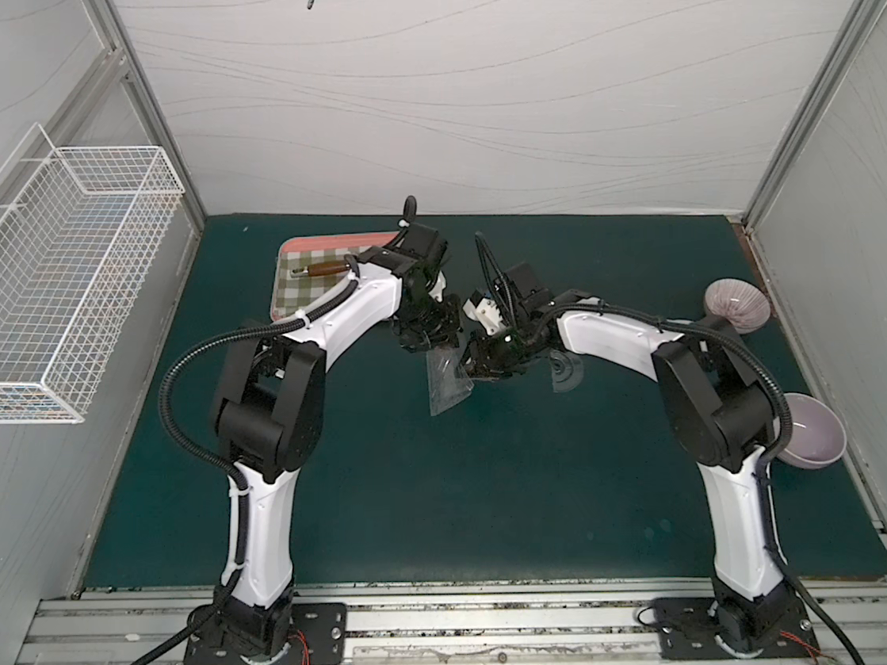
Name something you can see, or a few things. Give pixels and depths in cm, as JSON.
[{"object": "clear plastic protractor", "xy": [567, 370], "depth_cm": 101.2}, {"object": "white wire basket", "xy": [17, 311], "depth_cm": 69.3}, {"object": "aluminium base rail", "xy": [104, 636], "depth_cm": 75.9}]
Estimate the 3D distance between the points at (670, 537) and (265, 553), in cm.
56.8
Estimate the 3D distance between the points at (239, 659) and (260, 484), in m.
0.335
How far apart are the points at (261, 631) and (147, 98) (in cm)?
85.4
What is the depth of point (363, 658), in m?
0.738
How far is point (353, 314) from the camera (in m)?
0.620
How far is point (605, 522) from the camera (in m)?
0.850
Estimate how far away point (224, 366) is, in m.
0.552
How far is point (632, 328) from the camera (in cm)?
64.8
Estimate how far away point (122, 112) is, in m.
0.995
